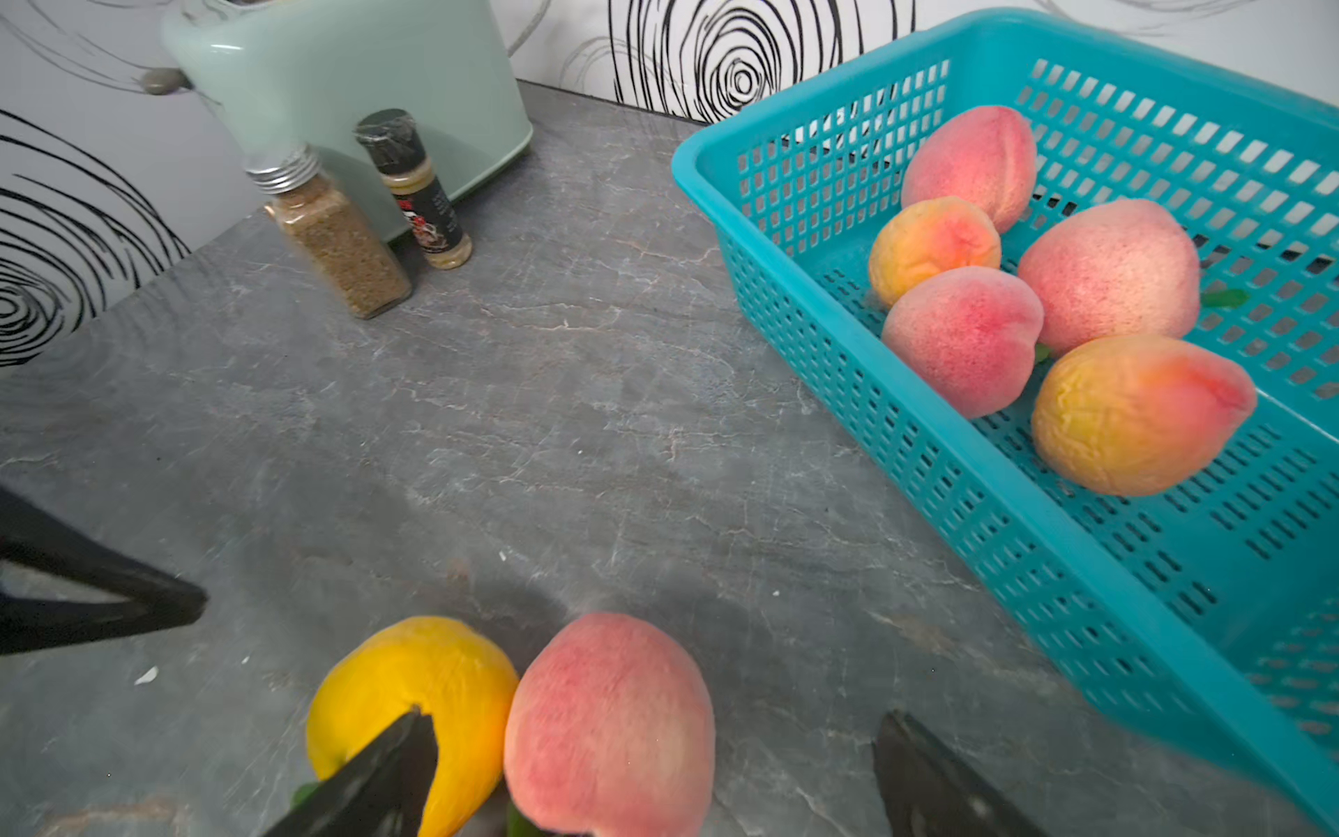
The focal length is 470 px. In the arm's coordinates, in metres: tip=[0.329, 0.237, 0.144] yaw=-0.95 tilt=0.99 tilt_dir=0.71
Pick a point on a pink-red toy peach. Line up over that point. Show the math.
Pink-red toy peach: pixel (608, 716)
Where the gripper would land: (691, 692)
Error right in the picture ≈ -0.027 m
Error up in the picture ≈ -0.007 m
Picture right, in the arm's axes = (cos(yaw), sin(yaw)) = (cos(-0.95), sin(-0.95)) = (0.582, -0.813)
Picture up, in the arm's axes = (-sin(yaw), cos(yaw)) = (0.813, 0.582)
Move = error right × picture right + error up × picture up = -0.027 × (0.582, -0.813) + (-0.007) × (0.813, 0.582) = (-0.021, 0.018) m
New position = tip + move = (0.329, 0.237) + (-0.021, 0.018) = (0.308, 0.255) m
Length of the move = √((-0.021)² + 0.018²) = 0.028 m
Lined up already (within 0.02 m)? 0.028 ≥ 0.02, so no
